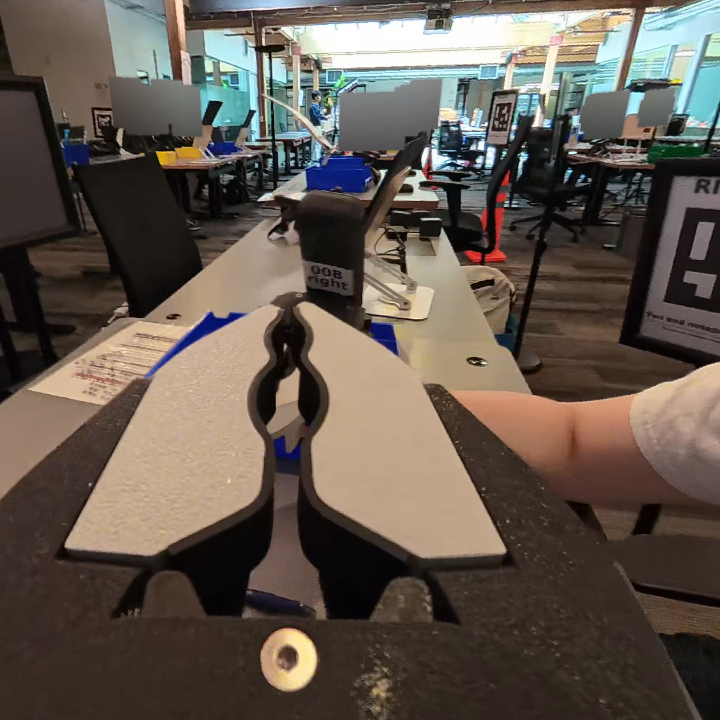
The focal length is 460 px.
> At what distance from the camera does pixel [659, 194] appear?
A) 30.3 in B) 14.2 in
A)
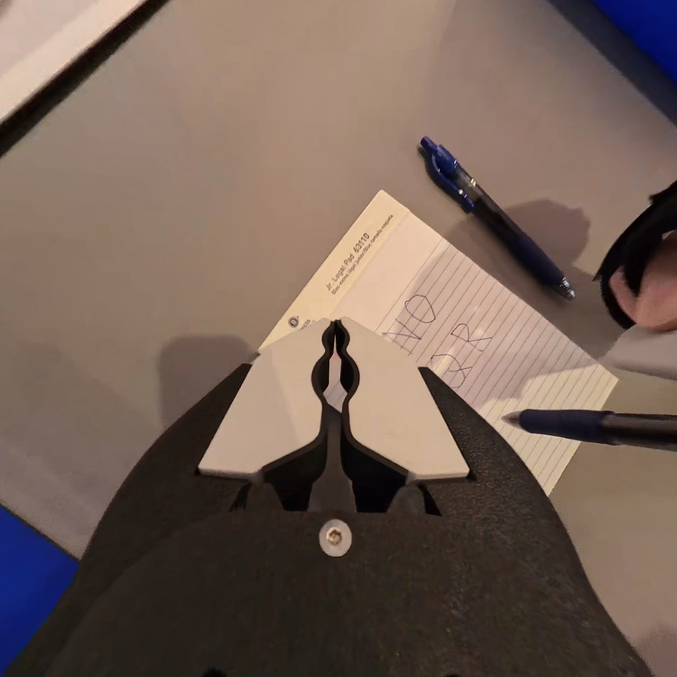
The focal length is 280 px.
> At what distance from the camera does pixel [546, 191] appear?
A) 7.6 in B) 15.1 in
A)
